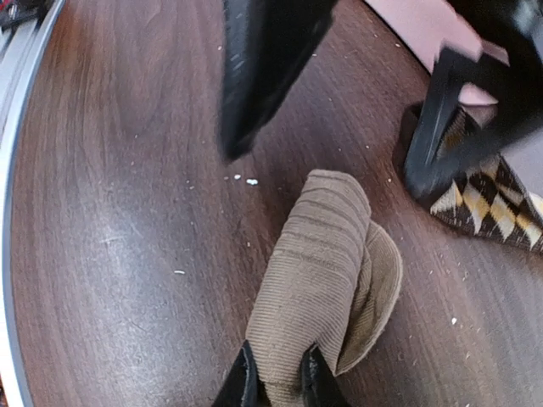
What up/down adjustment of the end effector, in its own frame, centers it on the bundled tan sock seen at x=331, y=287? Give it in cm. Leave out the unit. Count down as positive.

-2.3

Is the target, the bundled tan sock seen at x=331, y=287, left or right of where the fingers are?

right

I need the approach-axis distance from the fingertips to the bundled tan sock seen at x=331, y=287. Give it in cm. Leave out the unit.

1.1

